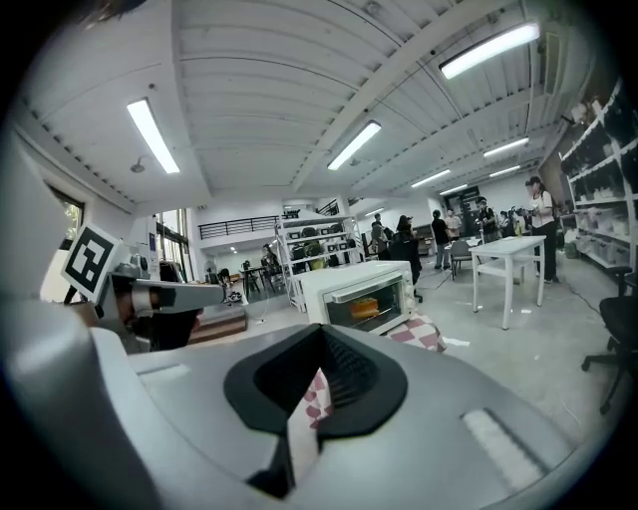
The nearer to the camera, of the handle seen at (367, 287) and pixel (384, 205), is the handle seen at (367, 287).
The camera sees pixel (245, 182) at a depth of 2.83 metres.
The camera is separated from pixel (338, 243) by 3.51 metres.
Seen from the camera, pixel (234, 120) lies at a depth of 1.33 metres.
Between pixel (303, 234) and pixel (415, 193), the object deeper in the scene is pixel (415, 193).
The distance separating pixel (415, 193) and the handle seen at (367, 287) is roughly 5.43 metres.
The distance between the lens and pixel (262, 152) is 2.12 metres.
